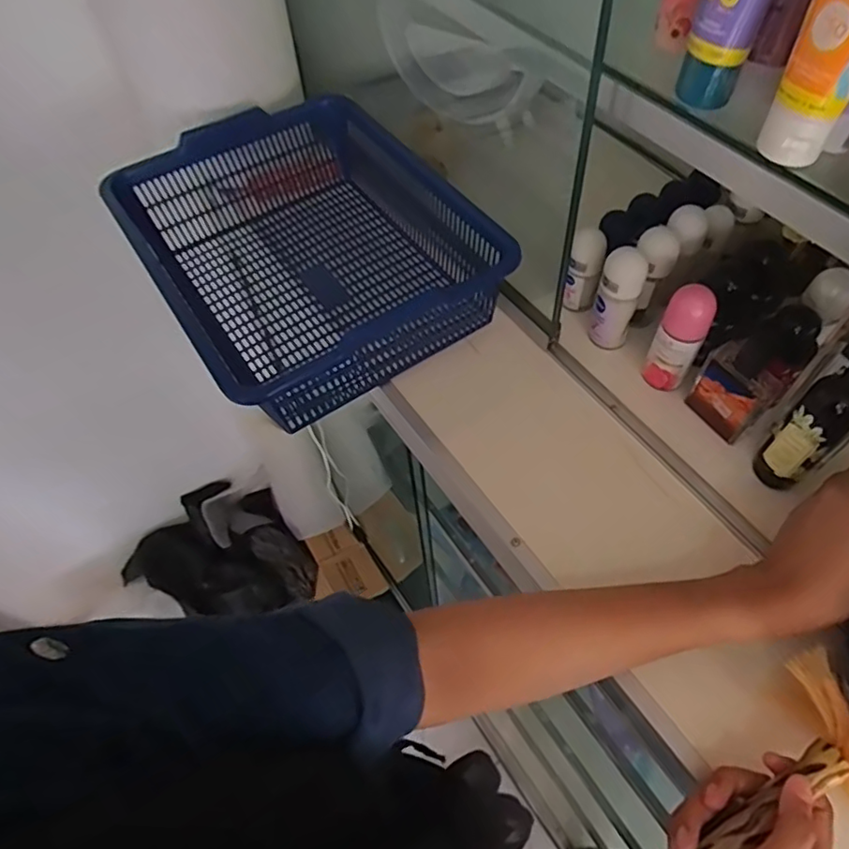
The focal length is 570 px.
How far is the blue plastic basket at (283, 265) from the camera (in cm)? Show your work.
Edges: (217, 384), (497, 223)
Actual size ~ 31.8 cm
Apparent size = sqrt((497 - 217)**2 + (384 - 223)**2) = 323 px
Depth = focal length * actual size / apparent size = 570 * 31.8 / 323 = 56.1 cm
